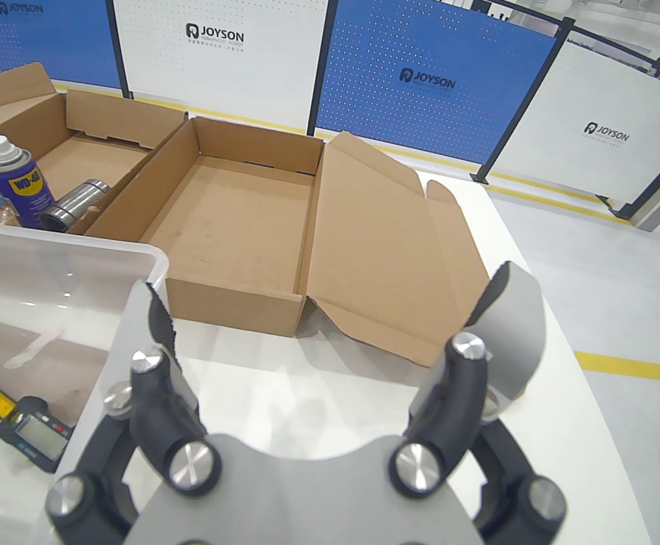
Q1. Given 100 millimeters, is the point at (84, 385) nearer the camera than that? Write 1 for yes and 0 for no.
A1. 0

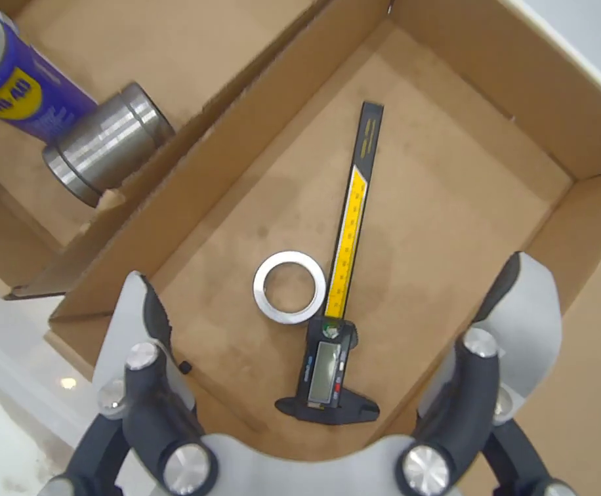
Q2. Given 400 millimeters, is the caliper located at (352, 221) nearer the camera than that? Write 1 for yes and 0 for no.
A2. 1

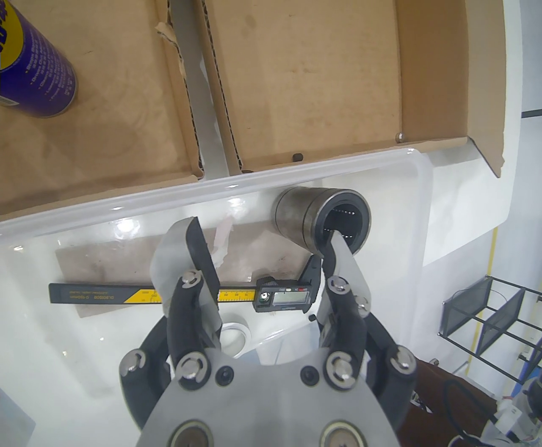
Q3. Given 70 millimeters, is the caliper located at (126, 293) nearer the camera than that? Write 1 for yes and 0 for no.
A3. 0

